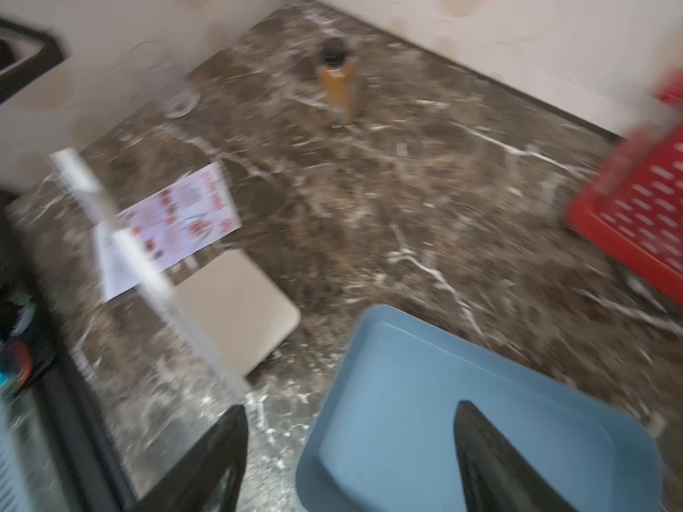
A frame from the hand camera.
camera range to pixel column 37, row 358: 15 in
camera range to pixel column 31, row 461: 13 in
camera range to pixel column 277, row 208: 17 in
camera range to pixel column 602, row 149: 15 in
